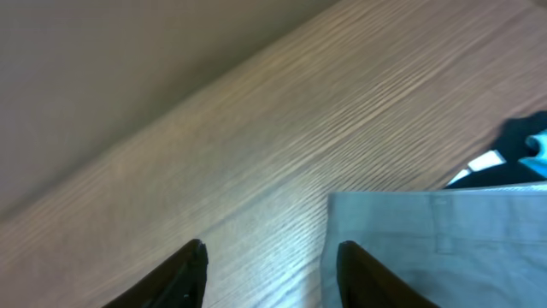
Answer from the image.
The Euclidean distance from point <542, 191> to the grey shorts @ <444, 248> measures 98 mm.
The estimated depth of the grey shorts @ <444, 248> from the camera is 236 mm.
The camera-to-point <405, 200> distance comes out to 258 mm.
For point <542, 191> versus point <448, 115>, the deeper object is point <448, 115>.
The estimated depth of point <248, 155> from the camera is 326 mm.
